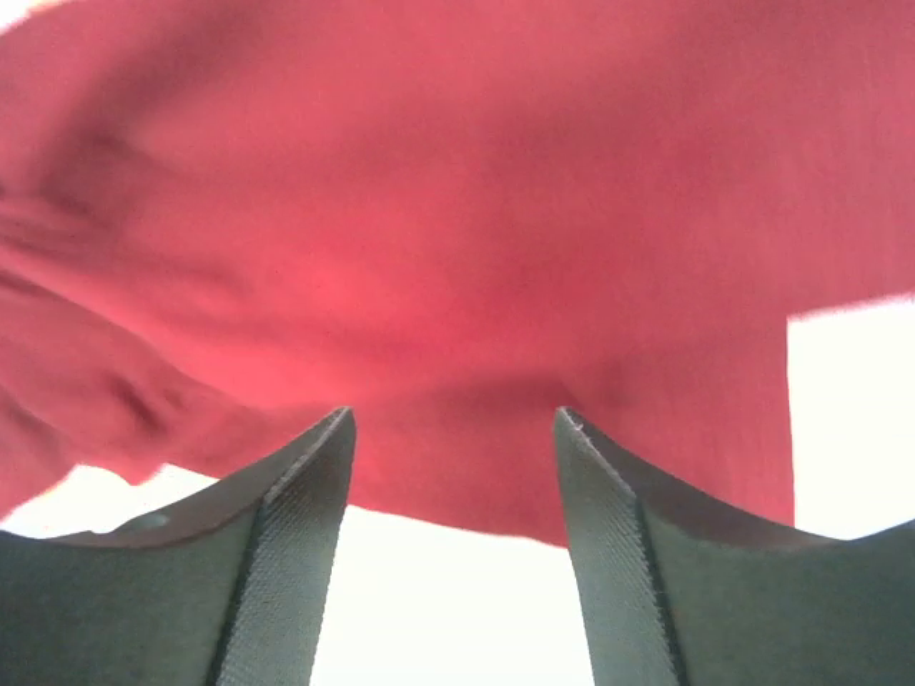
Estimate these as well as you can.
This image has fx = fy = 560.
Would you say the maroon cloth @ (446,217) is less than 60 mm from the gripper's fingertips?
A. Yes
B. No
B
